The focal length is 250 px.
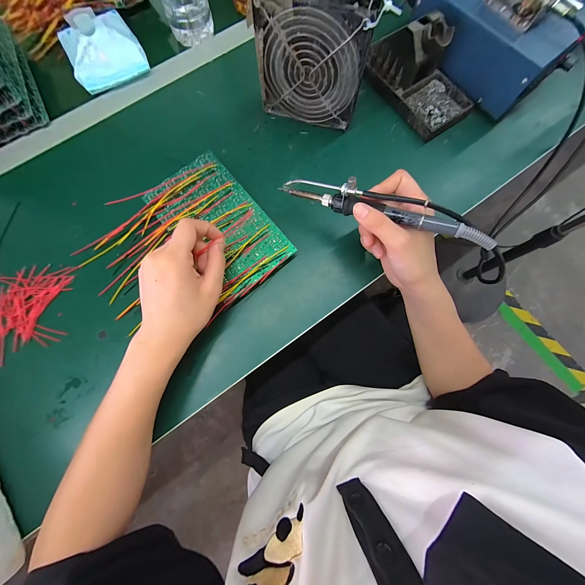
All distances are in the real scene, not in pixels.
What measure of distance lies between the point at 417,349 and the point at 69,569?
38.8 centimetres

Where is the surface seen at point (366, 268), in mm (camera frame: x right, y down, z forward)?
(88, -28, 291)

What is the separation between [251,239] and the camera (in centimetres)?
28.8

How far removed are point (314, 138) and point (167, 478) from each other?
111.1 centimetres

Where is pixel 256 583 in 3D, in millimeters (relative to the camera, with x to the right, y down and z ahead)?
(-27, 218, 184)

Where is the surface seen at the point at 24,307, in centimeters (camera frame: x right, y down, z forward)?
(-30.4, 1.7, 28.0)

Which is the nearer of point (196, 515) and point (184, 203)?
point (184, 203)

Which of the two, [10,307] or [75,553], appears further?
[10,307]

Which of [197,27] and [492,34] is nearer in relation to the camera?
[492,34]

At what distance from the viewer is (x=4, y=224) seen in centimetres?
30.6

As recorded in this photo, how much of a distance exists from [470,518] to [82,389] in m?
0.36

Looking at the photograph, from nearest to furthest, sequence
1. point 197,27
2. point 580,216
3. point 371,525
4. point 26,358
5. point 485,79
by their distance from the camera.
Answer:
point 371,525 < point 26,358 < point 485,79 < point 197,27 < point 580,216

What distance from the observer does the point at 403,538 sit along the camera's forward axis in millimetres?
174

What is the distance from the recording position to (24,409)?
0.862 ft

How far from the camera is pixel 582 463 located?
0.17m

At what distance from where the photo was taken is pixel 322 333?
42.0 centimetres

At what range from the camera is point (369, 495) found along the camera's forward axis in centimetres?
20.6

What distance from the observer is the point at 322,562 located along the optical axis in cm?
17.5

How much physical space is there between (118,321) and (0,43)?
0.43 m

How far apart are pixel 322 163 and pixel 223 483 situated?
3.604 ft

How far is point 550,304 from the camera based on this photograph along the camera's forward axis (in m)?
1.05

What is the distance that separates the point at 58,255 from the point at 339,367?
0.41m

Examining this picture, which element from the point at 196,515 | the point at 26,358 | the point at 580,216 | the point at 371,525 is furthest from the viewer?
the point at 196,515
